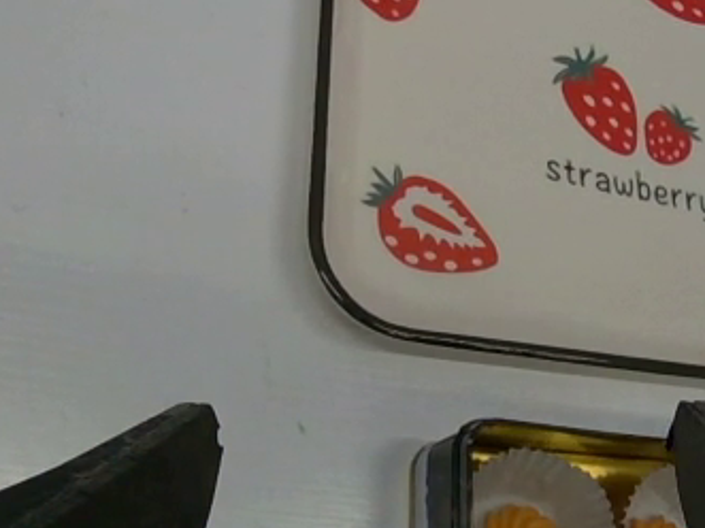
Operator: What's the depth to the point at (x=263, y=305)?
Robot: 35cm.
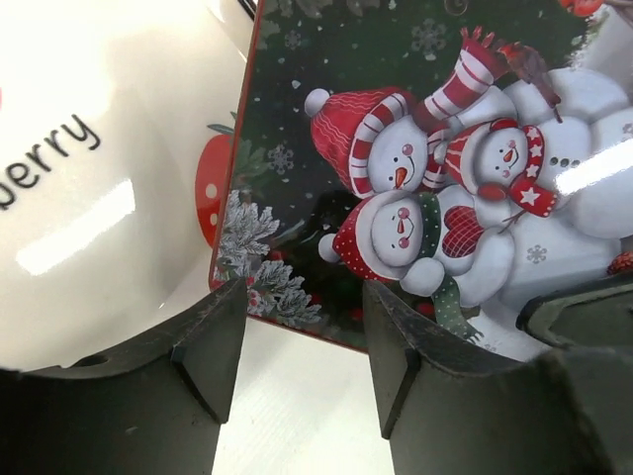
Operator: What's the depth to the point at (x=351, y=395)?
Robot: 28cm.
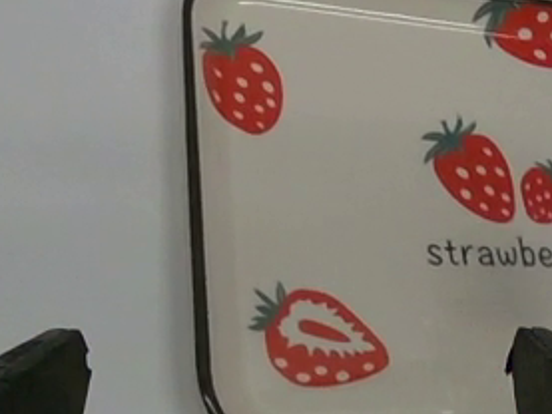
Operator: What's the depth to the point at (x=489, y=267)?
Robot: 40cm.
